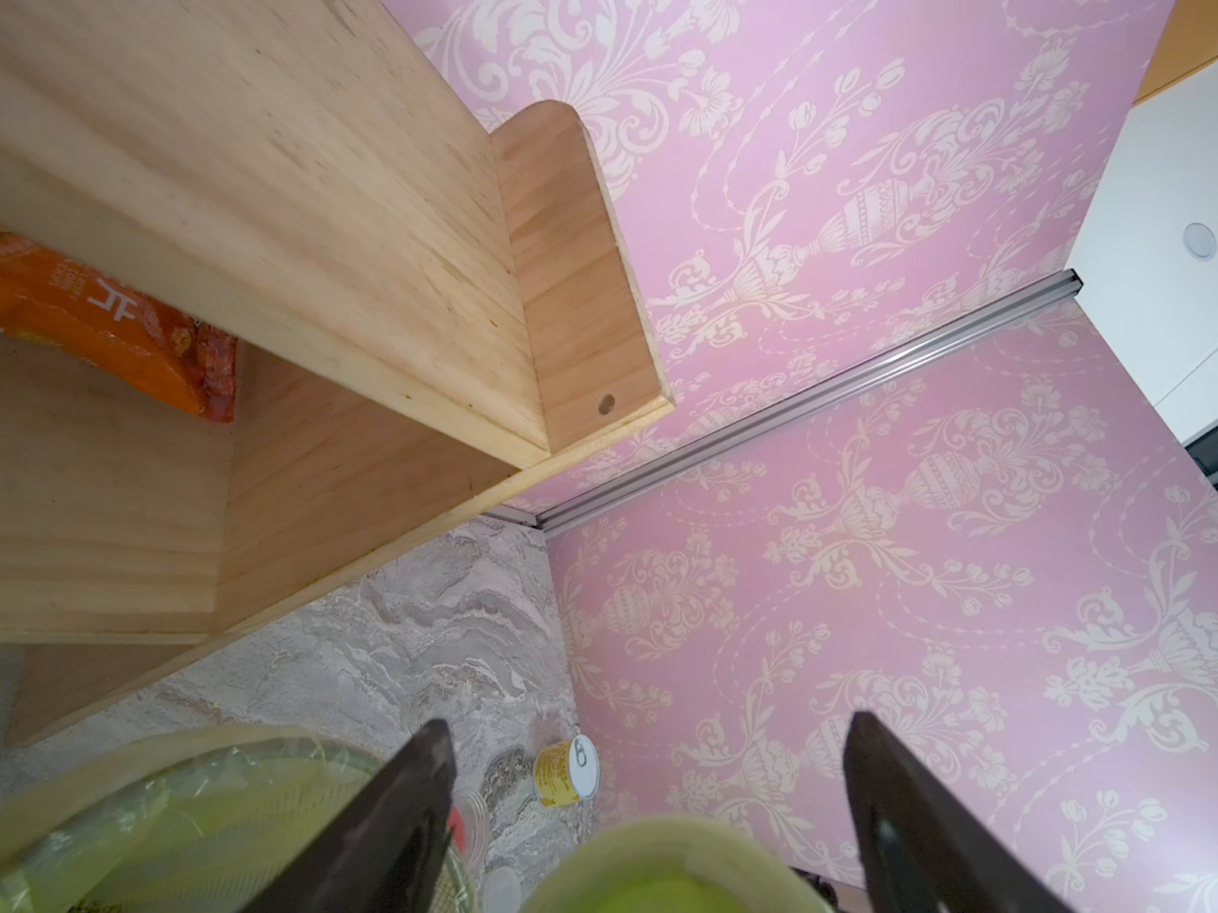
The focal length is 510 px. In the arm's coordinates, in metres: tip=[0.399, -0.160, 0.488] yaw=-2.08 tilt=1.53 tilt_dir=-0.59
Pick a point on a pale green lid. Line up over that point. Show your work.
Pale green lid: pixel (677, 869)
Spot straight below the gripper: (470, 801)
Error right in the image: about 0.021 m
Error up in the image: about -0.012 m
Image right, in the arm's axes = (cos(yaw), sin(yaw)) = (cos(-2.08), sin(-2.08)) = (-0.487, -0.873)
Image up, in the arm's axes = (-sin(yaw), cos(yaw)) = (0.873, -0.487)
Move = error right * image right + error up * image up = 0.021 * (-0.487, -0.873) + (-0.012) * (0.873, -0.487) = (-0.021, -0.012) m
Target = tip + move = (0.399, -0.160) + (-0.021, -0.012) = (0.378, -0.172) m
Length of the move = sqrt((-0.021)^2 + (-0.012)^2) = 0.024 m
Lined up already (within 0.02 m)? 0.024 >= 0.02, so no
